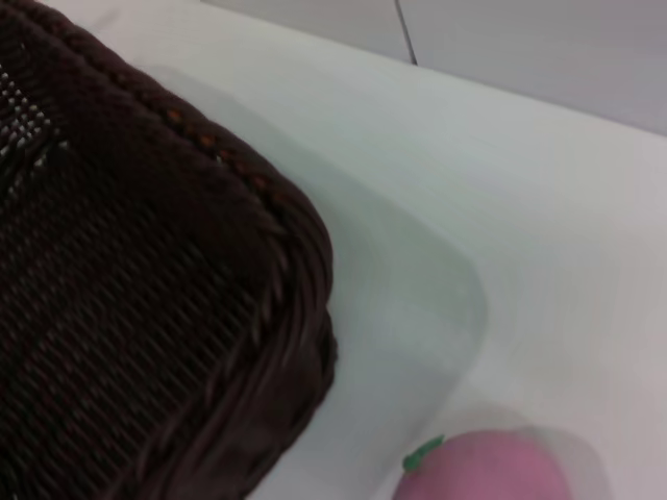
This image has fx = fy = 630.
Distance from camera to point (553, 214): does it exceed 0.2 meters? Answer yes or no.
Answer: Yes.
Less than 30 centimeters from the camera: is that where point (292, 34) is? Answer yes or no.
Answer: No.
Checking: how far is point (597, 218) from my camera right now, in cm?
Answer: ~37.7 centimeters.
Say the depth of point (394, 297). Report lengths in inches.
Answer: ~15.5 inches.
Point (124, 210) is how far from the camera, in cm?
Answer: ~46.5 centimeters.
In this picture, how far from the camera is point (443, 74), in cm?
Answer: ~44.8 centimeters.
